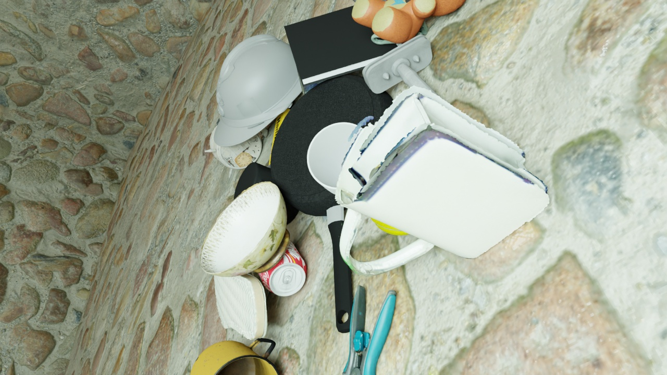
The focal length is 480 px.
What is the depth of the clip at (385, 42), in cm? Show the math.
Edges: (371, 41), (428, 28)
Actual size ≈ 7.9 cm
Size in pixels = √((428 - 371)² + (41 - 28)²) = 58 px
Depth = focal length × actual size / size in pixels = 480 × 7.9 / 58 = 65.4 cm
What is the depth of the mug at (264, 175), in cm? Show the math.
Edges: (237, 181), (298, 211)
Actual size ≈ 10.8 cm
Size in pixels = √((298 - 237)² + (211 - 181)²) = 68 px
Depth = focal length × actual size / size in pixels = 480 × 10.8 / 68 = 76.2 cm
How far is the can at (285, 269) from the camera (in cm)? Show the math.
Edges: (300, 254), (266, 289)
Actual size ≈ 7.0 cm
Size in pixels = √((300 - 266)² + (289 - 254)²) = 49 px
Depth = focal length × actual size / size in pixels = 480 × 7.0 / 49 = 68.6 cm
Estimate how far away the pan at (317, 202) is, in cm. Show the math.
Edges: (386, 92), (339, 332)
Actual size ≈ 31.6 cm
Size in pixels = √((386 - 339)² + (332 - 92)²) = 245 px
Depth = focal length × actual size / size in pixels = 480 × 31.6 / 245 = 61.9 cm
